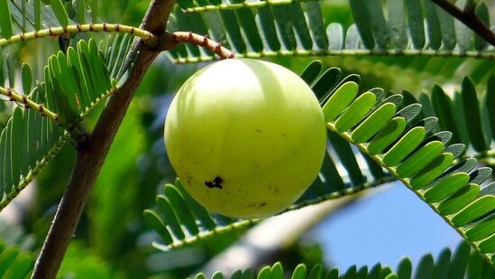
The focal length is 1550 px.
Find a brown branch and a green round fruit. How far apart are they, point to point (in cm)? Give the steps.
Brown branch: at (202, 43), depth ≈ 29.5 cm
Green round fruit: at (244, 136), depth ≈ 26.9 cm
Difference in the image plane ≈ 2.0 cm
Depth difference = 29.5 - 26.9 = 2.6 cm
Straight-line distance = sqrt(difference in the image plane^2 + depth difference^2) = sqrt(2.0^2 + 2.6^2) = 3.3 cm
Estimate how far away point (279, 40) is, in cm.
36.3
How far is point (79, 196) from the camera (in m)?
0.294
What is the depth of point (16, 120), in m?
0.312
